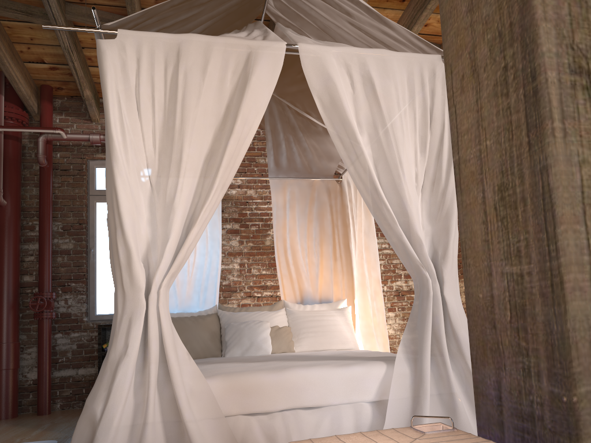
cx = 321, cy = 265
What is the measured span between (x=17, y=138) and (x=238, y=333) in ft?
10.8

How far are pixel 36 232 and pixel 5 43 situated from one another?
6.06 ft

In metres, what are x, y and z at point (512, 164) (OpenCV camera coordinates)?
(0.32, -0.17, 0.85)

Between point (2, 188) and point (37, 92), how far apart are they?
3.65 ft

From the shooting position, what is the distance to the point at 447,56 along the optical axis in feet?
3.43

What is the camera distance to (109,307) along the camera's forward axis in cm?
553

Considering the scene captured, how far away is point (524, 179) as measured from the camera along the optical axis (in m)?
0.82

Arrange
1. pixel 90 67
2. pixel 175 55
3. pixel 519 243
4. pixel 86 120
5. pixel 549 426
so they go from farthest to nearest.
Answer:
pixel 86 120
pixel 90 67
pixel 175 55
pixel 519 243
pixel 549 426

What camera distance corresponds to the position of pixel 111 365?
7.00ft

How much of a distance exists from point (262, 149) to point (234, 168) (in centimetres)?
377

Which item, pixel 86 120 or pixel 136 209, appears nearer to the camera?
pixel 136 209

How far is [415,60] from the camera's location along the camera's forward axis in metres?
2.67

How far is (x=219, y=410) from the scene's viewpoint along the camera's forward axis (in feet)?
7.37

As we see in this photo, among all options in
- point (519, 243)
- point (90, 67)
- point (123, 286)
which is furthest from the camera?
point (90, 67)

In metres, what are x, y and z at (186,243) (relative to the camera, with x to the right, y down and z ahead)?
(-0.60, -0.10, 2.27)

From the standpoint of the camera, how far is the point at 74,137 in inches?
205

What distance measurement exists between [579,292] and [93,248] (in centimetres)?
559

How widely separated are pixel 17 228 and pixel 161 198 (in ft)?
11.8

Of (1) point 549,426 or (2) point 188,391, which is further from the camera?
(2) point 188,391

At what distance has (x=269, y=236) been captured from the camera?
596 centimetres

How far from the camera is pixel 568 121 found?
771 millimetres

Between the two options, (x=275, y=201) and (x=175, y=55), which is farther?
(x=275, y=201)

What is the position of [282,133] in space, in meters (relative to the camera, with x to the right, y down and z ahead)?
(-0.33, -1.13, 4.35)
